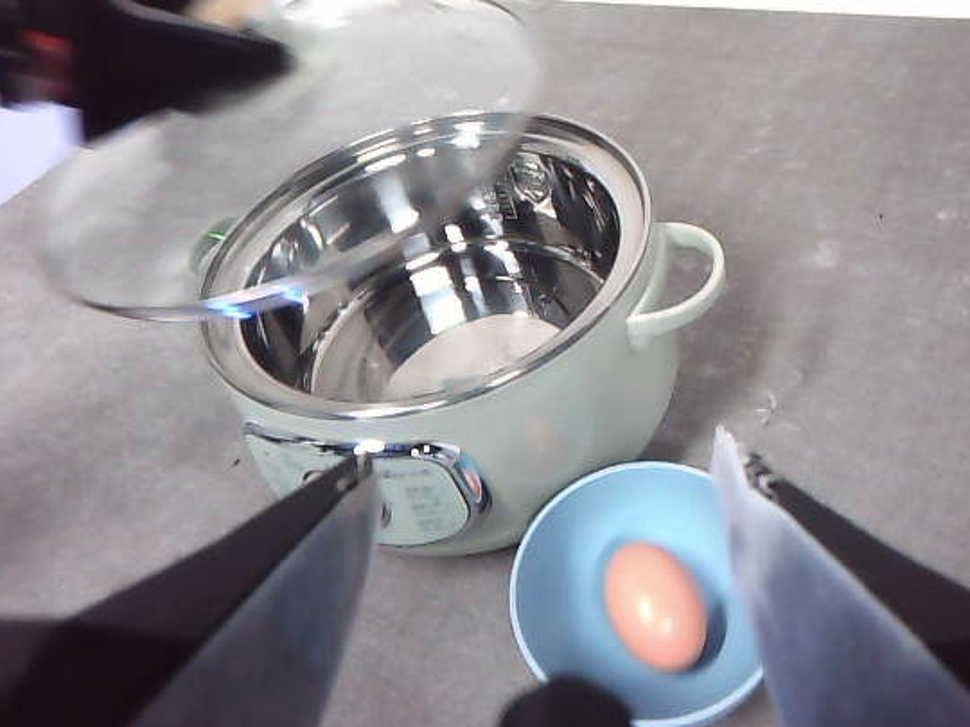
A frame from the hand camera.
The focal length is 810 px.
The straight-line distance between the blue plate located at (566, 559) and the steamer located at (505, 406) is 9 centimeters.
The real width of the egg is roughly 4 centimeters.
